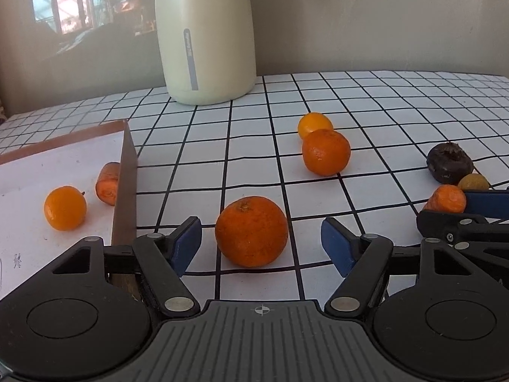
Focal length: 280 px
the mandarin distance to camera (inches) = 5.8
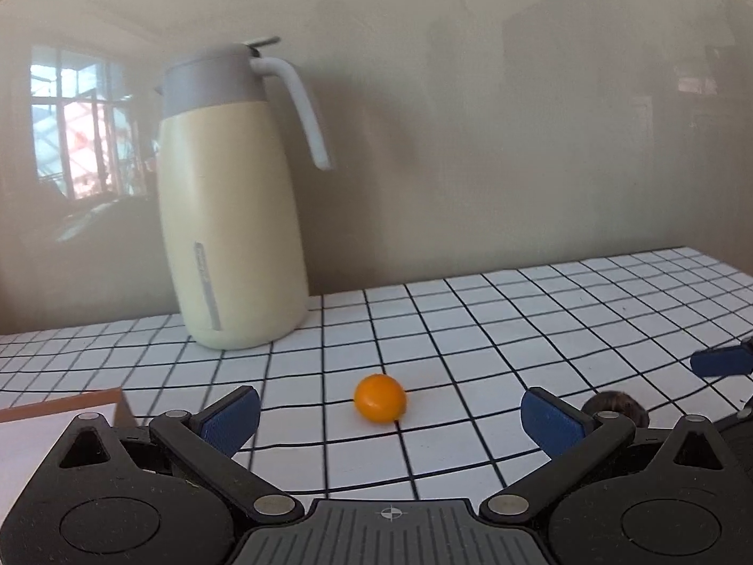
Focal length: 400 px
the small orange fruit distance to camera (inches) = 9.4
